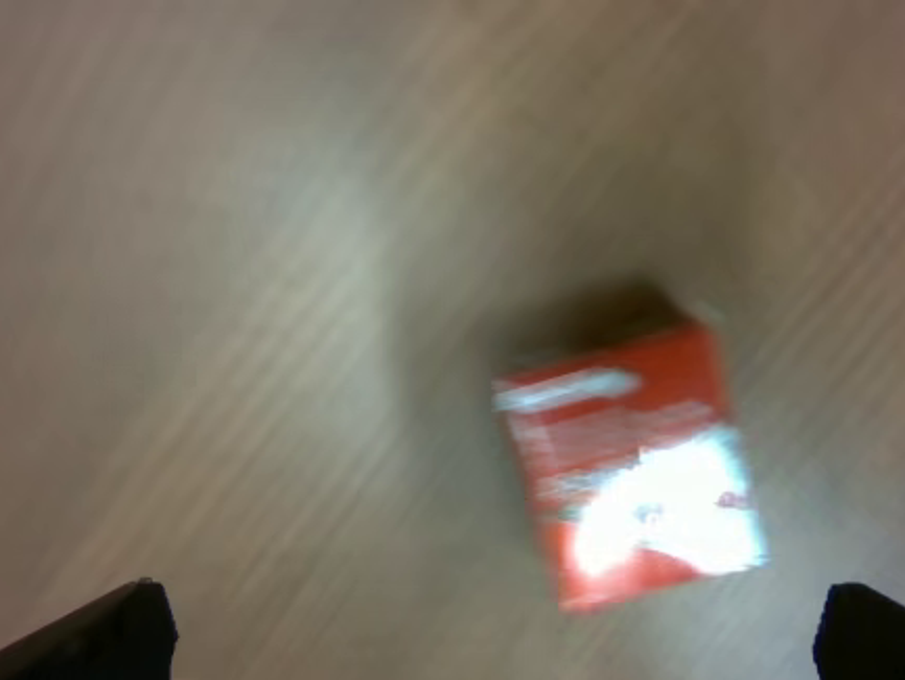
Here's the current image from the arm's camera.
how wide the red box is?
[A] 6.9 cm [B] 14.1 cm

[A] 6.9 cm

